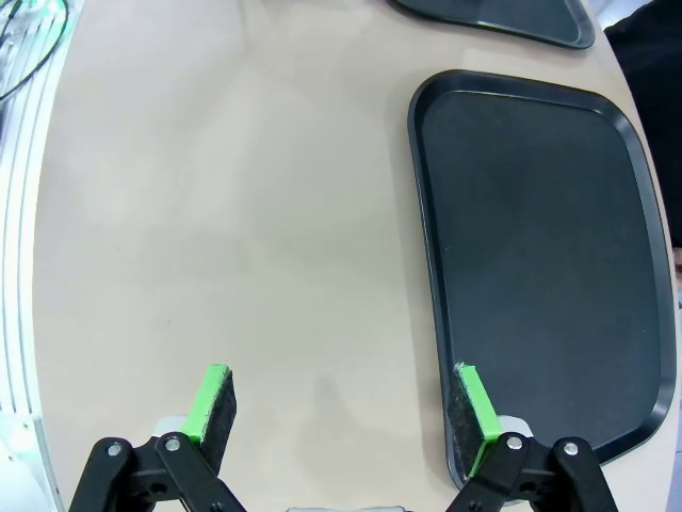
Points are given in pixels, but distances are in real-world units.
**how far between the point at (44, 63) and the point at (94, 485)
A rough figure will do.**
about 0.38 m

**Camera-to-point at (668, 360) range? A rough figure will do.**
about 0.28 m

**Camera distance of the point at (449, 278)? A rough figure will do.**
about 0.26 m

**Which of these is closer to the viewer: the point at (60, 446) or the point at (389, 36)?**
the point at (60, 446)

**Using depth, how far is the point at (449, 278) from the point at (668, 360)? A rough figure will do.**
about 0.27 m

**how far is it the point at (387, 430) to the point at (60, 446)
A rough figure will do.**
about 0.25 m

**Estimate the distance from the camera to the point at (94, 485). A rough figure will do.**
about 0.07 m

